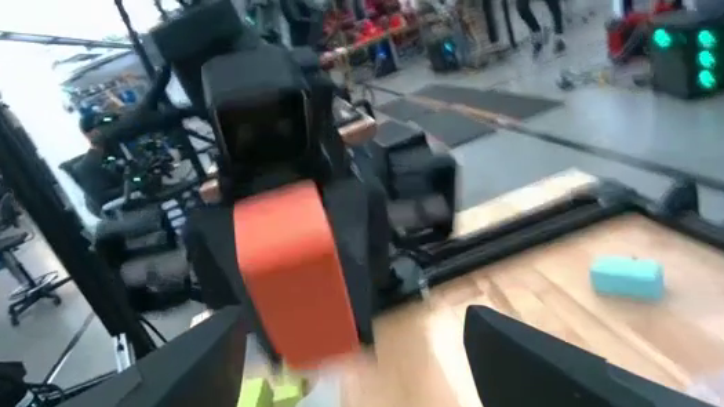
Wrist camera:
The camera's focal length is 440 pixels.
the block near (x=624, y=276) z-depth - 47.1 cm
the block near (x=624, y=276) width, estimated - 4.2 cm
